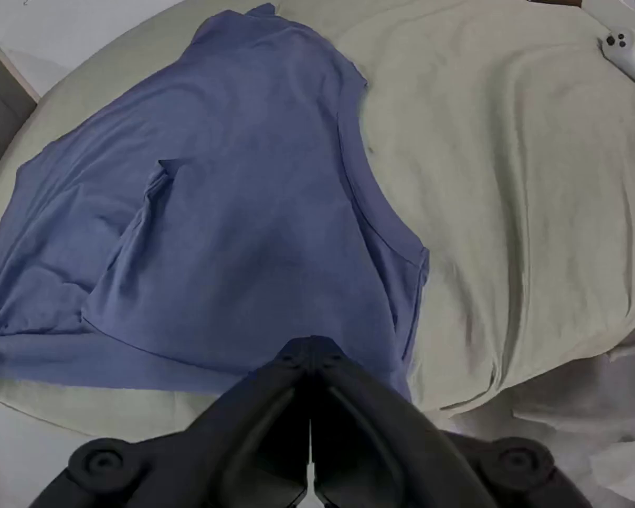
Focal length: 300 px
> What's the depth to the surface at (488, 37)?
9.9 inches or so.
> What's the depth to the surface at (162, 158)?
10.5 inches or so.
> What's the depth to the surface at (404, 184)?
7.7 inches or so.
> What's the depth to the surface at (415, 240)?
6.9 inches or so.
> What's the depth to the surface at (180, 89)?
13.1 inches or so.
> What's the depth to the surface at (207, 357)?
6.7 inches or so.
